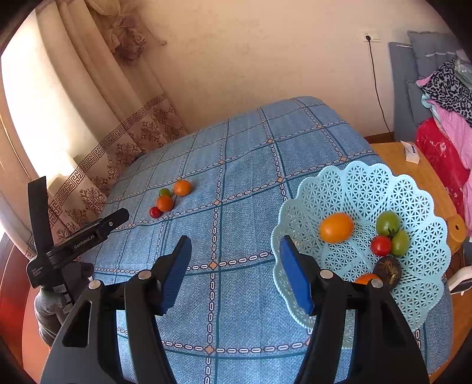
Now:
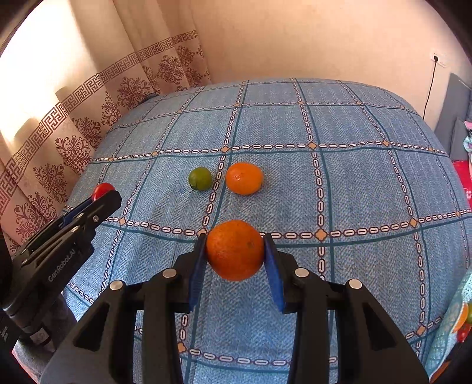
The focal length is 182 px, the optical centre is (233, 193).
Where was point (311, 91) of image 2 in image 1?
[233, 126]
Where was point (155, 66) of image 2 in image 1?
[138, 131]
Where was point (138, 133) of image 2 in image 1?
[134, 181]
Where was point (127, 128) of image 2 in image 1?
[127, 179]
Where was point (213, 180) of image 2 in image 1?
[172, 194]
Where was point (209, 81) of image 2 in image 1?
[184, 133]
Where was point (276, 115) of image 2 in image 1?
[206, 151]
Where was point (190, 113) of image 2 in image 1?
[162, 163]
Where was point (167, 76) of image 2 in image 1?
[148, 137]
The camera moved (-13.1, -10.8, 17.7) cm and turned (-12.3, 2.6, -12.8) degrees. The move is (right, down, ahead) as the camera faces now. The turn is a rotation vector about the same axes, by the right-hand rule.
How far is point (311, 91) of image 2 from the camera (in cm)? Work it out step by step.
Same point in image 1: (233, 126)
Lens distortion: too large to triangulate
Estimated depth ≈ 32.6 cm
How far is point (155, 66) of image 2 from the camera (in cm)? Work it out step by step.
Same point in image 1: (138, 131)
Lens distortion: too large to triangulate
Estimated depth ≈ 55.2 cm
